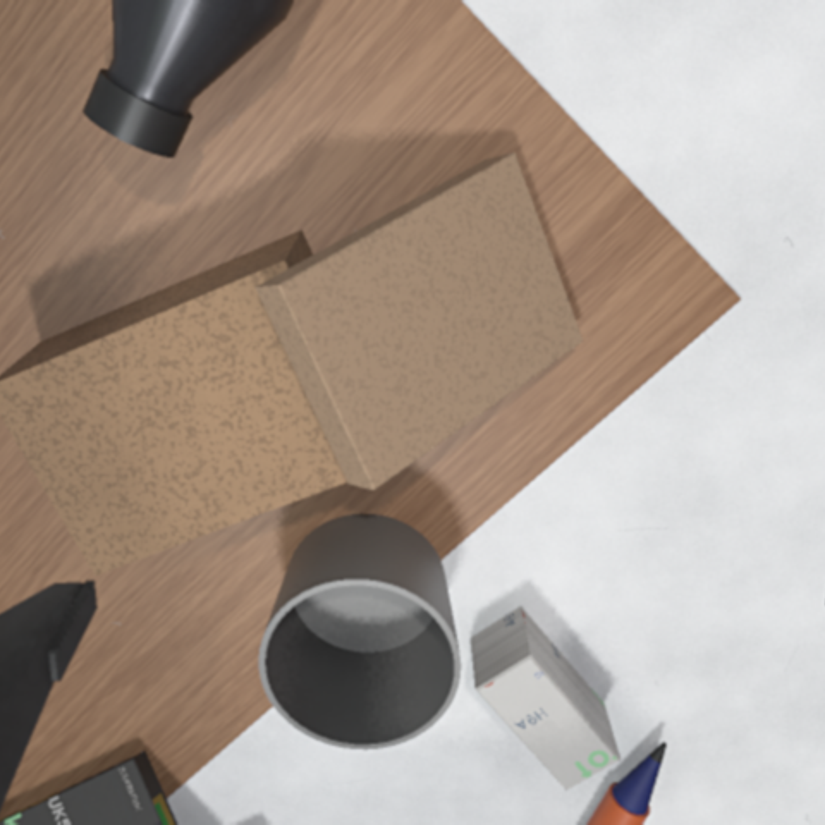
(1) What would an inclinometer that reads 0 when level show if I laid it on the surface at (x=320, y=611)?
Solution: 0 degrees.
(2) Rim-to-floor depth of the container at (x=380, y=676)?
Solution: 51 millimetres.
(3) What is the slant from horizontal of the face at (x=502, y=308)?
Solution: 37 degrees.
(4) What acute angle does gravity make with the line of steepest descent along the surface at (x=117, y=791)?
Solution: 65 degrees.
